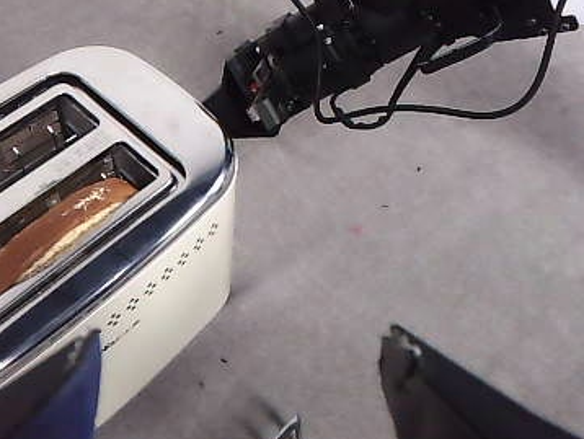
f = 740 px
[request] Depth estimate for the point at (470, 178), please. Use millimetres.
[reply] 667
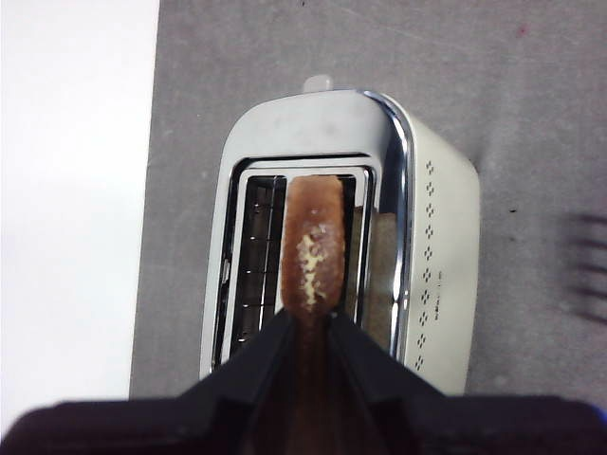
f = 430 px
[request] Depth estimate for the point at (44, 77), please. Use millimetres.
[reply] 556
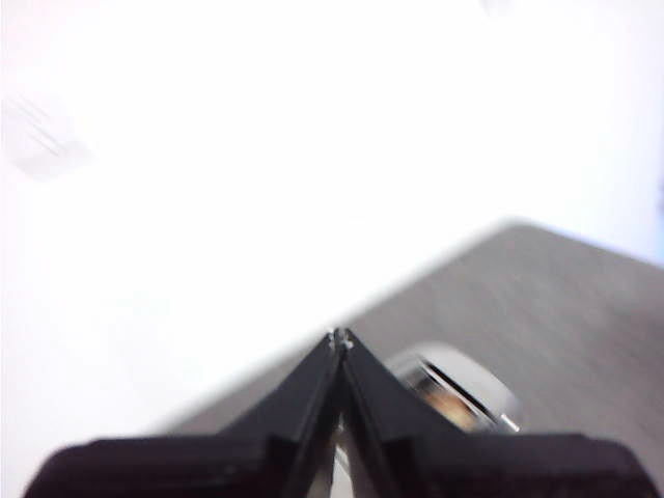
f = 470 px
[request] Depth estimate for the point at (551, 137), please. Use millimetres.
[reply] 1098
